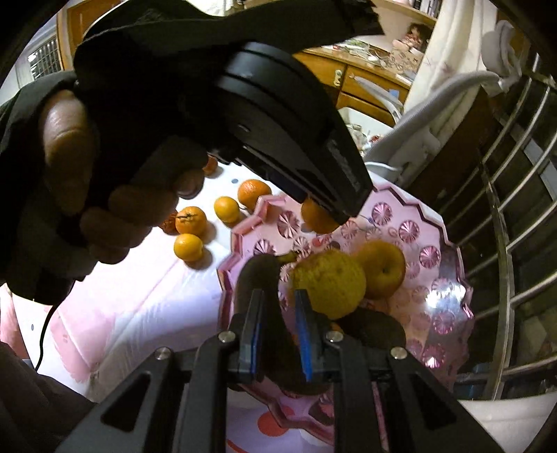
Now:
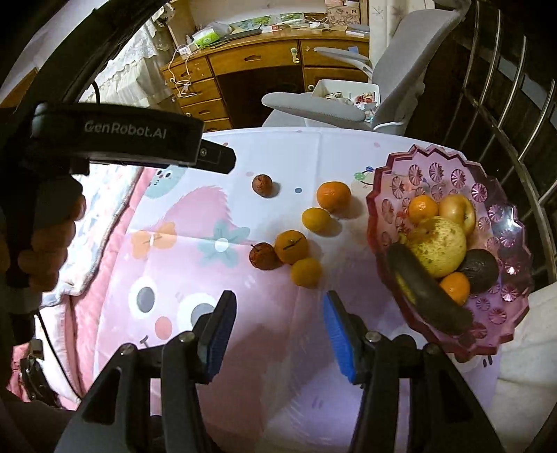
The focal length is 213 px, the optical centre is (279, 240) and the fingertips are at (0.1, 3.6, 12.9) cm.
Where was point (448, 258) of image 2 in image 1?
[317, 297]
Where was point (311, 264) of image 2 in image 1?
[192, 241]
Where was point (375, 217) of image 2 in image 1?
[258, 219]
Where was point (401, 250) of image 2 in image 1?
[263, 261]
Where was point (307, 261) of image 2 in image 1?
[189, 237]
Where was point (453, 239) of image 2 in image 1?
[334, 278]
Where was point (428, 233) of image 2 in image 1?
[311, 261]
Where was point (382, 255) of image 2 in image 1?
[238, 254]
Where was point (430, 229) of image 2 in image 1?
[315, 257]
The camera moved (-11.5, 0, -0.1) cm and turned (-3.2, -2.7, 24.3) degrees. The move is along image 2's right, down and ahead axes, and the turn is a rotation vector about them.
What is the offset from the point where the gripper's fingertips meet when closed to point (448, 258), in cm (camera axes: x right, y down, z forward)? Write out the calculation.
Same point in image 1: (317, 297)
Lens distortion: too large to triangulate
Estimated depth ≈ 16.1 cm
Right of the camera ≈ 16.6 cm
Down from the camera ≈ 1.8 cm
From the fingertips = (right, down, depth) - fingertips = (16.6, 1.8, 16.1) - (0.1, 3.6, 12.9) = (16.5, -1.8, 3.2) cm
Would closing now pinch that exact spot? no
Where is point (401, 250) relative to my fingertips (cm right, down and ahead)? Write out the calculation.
Same point in image 1: (263, 261)
Lens distortion: too large to triangulate
Estimated depth ≈ 17.9 cm
Right of the camera ≈ 11.6 cm
Down from the camera ≈ 1.0 cm
From the fingertips = (right, down, depth) - fingertips = (11.6, 1.0, 17.9) - (0.1, 3.6, 12.9) = (11.5, -2.6, 5.0) cm
Would closing now pinch that exact spot? no
